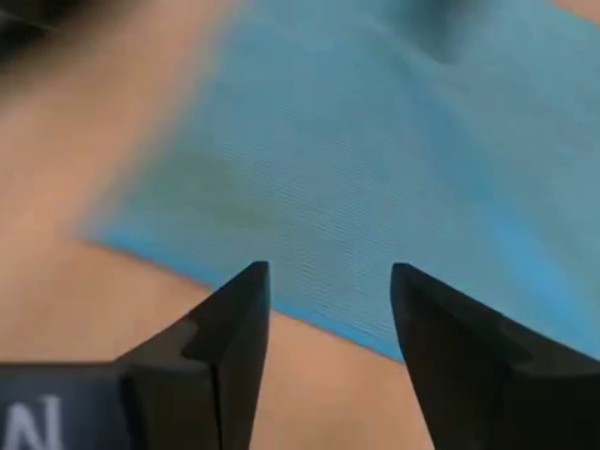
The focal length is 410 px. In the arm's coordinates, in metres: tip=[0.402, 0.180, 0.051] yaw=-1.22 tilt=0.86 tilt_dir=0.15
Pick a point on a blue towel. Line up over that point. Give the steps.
Blue towel: pixel (459, 143)
Where the gripper would land: (287, 338)
Offset right in the picture ≈ 0.093 m
Offset up in the picture ≈ 0.108 m
Picture right, in the arm's axes = (cos(yaw), sin(yaw)) = (cos(-1.22), sin(-1.22)) = (0.344, -0.939)
Picture up, in the arm's axes = (-sin(yaw), cos(yaw)) = (0.939, 0.344)
Move = offset right × picture right + offset up × picture up = 0.093 × (0.344, -0.939) + 0.108 × (0.939, 0.344) = (0.133, -0.050) m
Target = tip + move = (0.402, 0.180) + (0.133, -0.050) = (0.535, 0.130) m
Distance to move = √(0.133² + (-0.050)²) = 0.142 m
Already lined up (within 0.02 m)? 0.142 ≥ 0.02, so no
